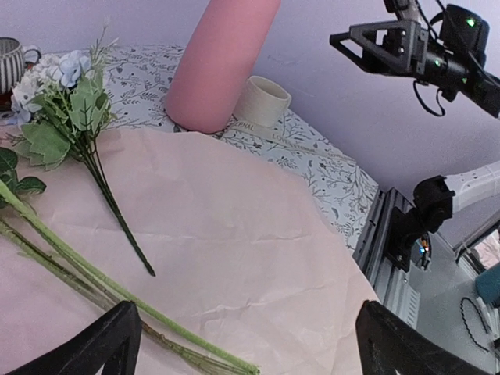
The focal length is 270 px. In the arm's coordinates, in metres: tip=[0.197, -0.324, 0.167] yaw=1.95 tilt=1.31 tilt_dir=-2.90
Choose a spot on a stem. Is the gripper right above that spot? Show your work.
Stem: pixel (51, 237)
Going straight down, the gripper lands at: (168, 364)
Offset right in the picture ≈ -0.135 m
Offset up in the picture ≈ 0.078 m
Picture right, in the arm's axes = (cos(yaw), sin(yaw)) = (cos(1.95), sin(1.95)) = (-0.370, 0.929)
Picture up, in the arm's axes = (-sin(yaw), cos(yaw)) = (-0.929, -0.370)
Move = offset right * picture right + offset up * picture up = -0.135 * (-0.370, 0.929) + 0.078 * (-0.929, -0.370) = (-0.023, -0.154) m
Goal = tip + move = (0.197, -0.324) + (-0.023, -0.154) = (0.174, -0.478) m
Distance to move = sqrt((-0.023)^2 + (-0.154)^2) = 0.156 m
Lined up (within 0.02 m)? 0.156 >= 0.02, so no
